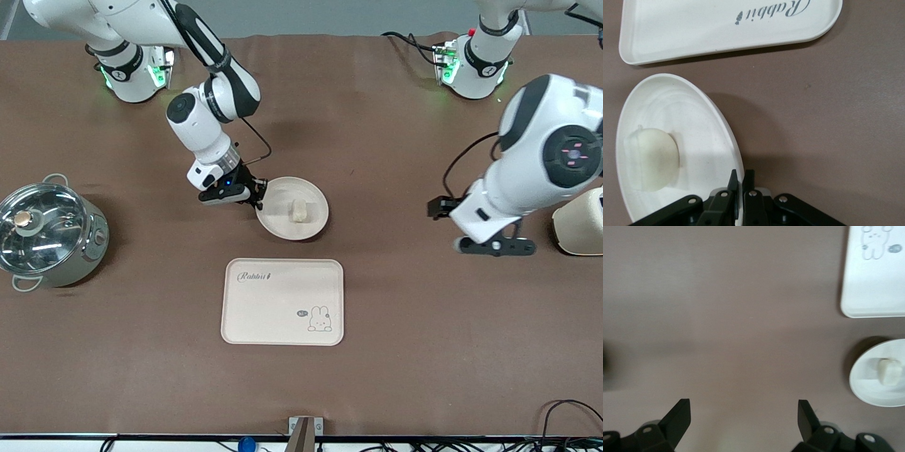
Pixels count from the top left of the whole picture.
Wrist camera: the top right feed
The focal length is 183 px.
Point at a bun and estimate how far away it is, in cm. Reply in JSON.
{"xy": [652, 160], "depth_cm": 18.7}
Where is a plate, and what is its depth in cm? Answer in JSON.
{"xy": [697, 141], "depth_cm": 20.5}
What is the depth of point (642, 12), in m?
0.271
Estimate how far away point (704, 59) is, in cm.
22.7
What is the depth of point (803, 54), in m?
0.184
